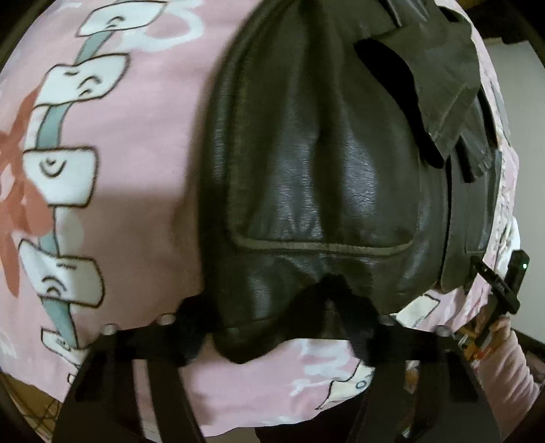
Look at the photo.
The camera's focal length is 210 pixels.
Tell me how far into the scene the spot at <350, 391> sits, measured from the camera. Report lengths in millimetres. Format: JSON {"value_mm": 158}
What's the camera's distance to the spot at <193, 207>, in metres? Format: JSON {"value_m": 0.096}
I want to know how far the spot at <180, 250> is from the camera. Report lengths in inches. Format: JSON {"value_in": 3.7}
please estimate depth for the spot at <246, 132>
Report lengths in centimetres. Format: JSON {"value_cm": 9.2}
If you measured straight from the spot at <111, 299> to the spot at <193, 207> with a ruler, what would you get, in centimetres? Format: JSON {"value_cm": 7.0}
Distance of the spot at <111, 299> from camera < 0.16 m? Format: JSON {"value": true}
